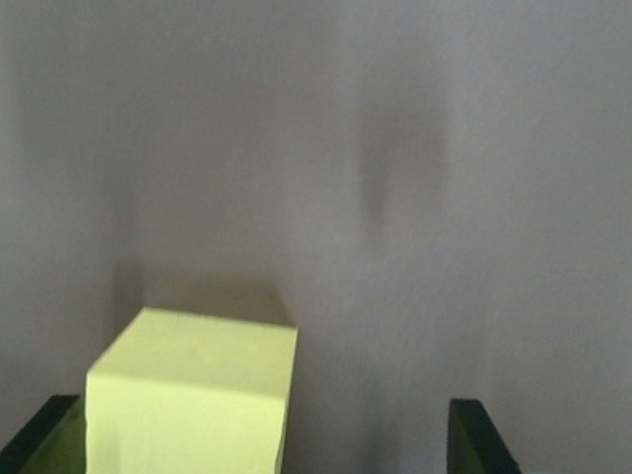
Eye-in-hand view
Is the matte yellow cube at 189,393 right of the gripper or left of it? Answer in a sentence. Pretty sure it's left.
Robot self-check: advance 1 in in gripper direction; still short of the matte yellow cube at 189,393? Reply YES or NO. NO.
